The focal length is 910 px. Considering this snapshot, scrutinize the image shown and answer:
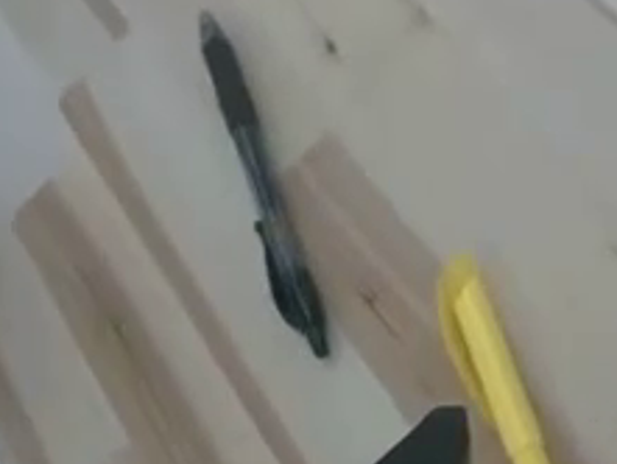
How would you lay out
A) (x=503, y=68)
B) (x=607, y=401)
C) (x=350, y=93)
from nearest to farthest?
(x=607, y=401)
(x=503, y=68)
(x=350, y=93)

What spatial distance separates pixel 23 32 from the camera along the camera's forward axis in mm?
413

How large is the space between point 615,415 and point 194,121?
0.628 ft

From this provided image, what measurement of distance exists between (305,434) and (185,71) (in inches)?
5.88

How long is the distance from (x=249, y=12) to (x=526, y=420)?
7.40 inches

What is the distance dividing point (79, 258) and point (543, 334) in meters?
0.187

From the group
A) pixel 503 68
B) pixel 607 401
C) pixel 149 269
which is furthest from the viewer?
pixel 149 269

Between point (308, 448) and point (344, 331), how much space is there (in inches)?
1.57

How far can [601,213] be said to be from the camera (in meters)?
0.265

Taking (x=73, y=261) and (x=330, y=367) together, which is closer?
(x=330, y=367)

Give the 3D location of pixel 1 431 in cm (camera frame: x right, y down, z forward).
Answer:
(-11.5, 7.7, 36.4)

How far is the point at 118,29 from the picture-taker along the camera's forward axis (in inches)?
15.18

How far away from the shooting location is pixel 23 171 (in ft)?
1.288

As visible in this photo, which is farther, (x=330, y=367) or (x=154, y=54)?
(x=154, y=54)

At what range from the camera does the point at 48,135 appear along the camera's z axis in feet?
1.281

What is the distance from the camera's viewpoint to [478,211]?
0.286m

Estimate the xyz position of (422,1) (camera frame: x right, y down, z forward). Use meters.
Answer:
(0.040, -0.080, 0.316)

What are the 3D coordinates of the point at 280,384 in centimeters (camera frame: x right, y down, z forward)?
(-0.8, 5.1, 30.8)

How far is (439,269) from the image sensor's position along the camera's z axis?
288 mm

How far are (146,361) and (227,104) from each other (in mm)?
97

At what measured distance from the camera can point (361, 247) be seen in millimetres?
305

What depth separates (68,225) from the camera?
373mm

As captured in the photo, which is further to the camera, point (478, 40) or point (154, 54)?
point (154, 54)
